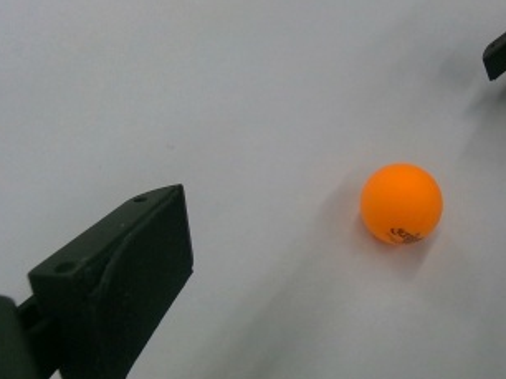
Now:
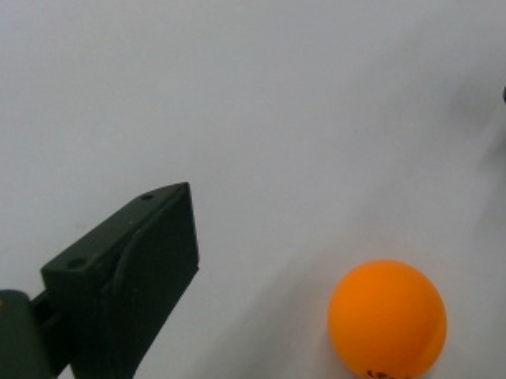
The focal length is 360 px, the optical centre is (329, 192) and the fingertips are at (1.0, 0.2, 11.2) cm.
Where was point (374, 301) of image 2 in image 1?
[395, 183]
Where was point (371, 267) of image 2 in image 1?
[390, 167]
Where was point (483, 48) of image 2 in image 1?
[468, 28]
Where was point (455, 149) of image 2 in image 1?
[445, 103]
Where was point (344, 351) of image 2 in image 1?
[374, 218]
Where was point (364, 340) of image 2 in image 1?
[389, 207]
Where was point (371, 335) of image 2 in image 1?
[393, 204]
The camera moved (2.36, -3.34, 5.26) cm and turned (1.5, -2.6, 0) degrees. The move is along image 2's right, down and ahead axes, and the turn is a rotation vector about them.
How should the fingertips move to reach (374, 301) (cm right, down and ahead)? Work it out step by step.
Match in image 1: (395, 183)
Lens distortion: small
With the camera's turn undone = (395, 183) rotated by (-1.5, 2.6, 0) degrees = (412, 192)
Shift in y = 192 - 301 = -109 px
Pixels from centre = 192 - 192 = 0 px
Depth = (focal length · move down - pixels from centre · move ahead) / shift = (360 · (-3.34) - 0 · 5.26) / (-109) = (-1202.4 - 0) / (-109) = -1202.4 / (-109) = 11.0 cm
Right of the camera = (x - centre x) · depth / focal length = (374 - 329) · 11.0 / 360 = 1.4 cm
Down from the camera = (y - centre y) · depth / focal length = (301 - 192) · 11.0 / 360 = 3.3 cm
Offset = (right, down, depth) - fingertips = (1.4, 3.3, 11.0) - (1.0, 0.2, 11.2) = (0.4, 3.1, -0.2) cm
If I closed now, would that point be between the fingertips? no
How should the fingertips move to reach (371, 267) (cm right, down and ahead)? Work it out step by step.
Match in image 1: (390, 167)
Lens distortion: small
With the camera's turn undone = (390, 167) rotated by (-1.5, 2.6, 0) degrees = (407, 176)
Shift in y = 176 - 267 = -91 px
Pixels from centre = 176 - 192 = -16 px
Depth = (focal length · move down - pixels from centre · move ahead) / shift = (360 · (-3.34) - (-16) · 5.26) / (-91) = (-1202.4 - (-84.16)) / (-91) = -1118.24 / (-91) = 12.3 cm
Right of the camera = (x - centre x) · depth / focal length = (371 - 329) · 12.3 / 360 = 1.4 cm
Down from the camera = (y - centre y) · depth / focal length = (267 - 192) · 12.3 / 360 = 2.6 cm
Offset = (right, down, depth) - fingertips = (1.4, 2.6, 12.3) - (1.0, 0.2, 11.2) = (0.4, 2.4, 1.1) cm
If I closed now, would that point be between the fingertips? no
